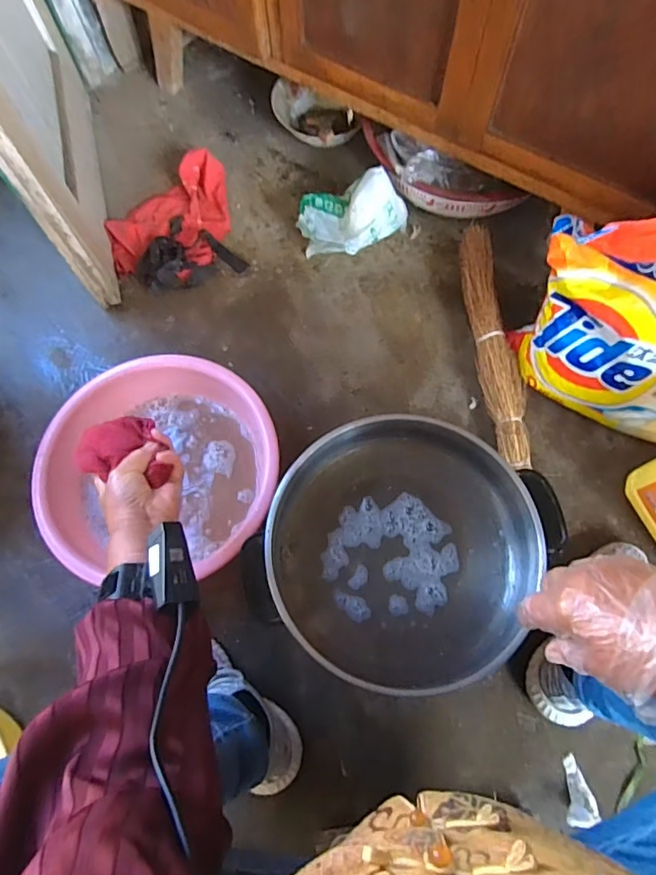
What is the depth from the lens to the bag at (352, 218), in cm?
88.6
